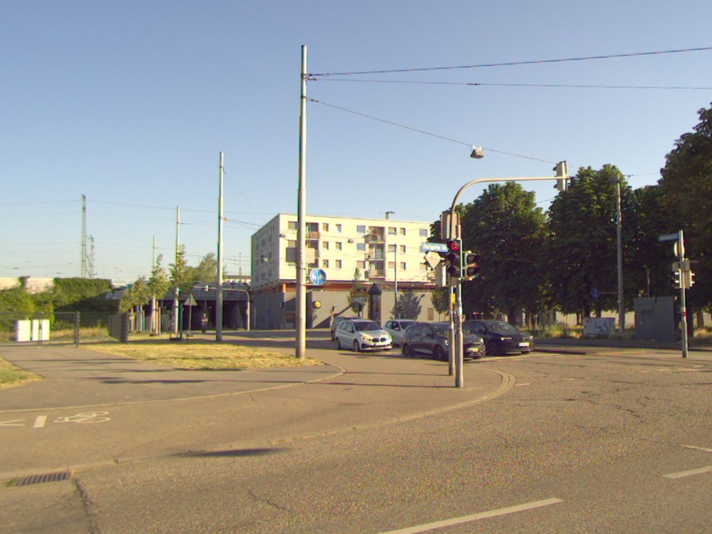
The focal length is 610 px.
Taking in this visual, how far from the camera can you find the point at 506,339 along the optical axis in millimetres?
23845

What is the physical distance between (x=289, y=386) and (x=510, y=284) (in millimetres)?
48492

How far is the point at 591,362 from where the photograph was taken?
55.4ft

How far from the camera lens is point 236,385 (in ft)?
42.9

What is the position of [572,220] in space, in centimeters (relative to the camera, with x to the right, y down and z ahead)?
(1762, -365, 4819)

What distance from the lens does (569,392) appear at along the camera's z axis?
1139 centimetres

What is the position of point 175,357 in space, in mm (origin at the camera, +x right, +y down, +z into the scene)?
(-5662, 2800, 20248)

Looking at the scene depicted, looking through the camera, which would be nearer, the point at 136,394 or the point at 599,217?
the point at 136,394

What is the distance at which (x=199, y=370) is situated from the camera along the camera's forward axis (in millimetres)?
16092

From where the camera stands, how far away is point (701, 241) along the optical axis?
3262 centimetres

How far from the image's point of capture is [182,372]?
1550 centimetres

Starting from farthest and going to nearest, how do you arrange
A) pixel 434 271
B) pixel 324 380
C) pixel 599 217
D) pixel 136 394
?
pixel 599 217
pixel 434 271
pixel 324 380
pixel 136 394

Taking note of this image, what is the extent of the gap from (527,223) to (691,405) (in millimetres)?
45475

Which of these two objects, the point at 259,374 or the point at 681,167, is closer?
the point at 259,374

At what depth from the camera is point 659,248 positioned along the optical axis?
49.3 metres

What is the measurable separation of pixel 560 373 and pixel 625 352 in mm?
7214

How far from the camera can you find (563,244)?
48.5 m

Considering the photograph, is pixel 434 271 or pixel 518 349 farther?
pixel 518 349

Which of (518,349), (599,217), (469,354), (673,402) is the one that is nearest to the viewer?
(673,402)

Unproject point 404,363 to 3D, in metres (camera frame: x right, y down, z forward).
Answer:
(1.45, 2.71, 17.73)

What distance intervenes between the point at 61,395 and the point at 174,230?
41935mm

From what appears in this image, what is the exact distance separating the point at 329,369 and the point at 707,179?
77.1 feet

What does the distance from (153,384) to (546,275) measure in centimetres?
4231
